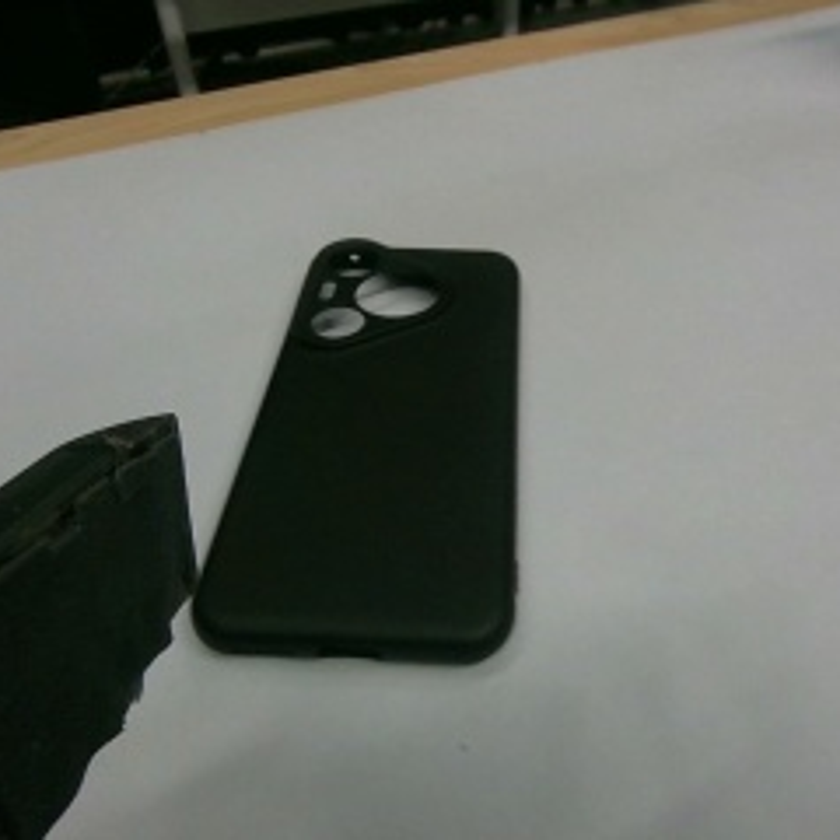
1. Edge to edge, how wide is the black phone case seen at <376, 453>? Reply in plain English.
Approximately 7.5 cm.
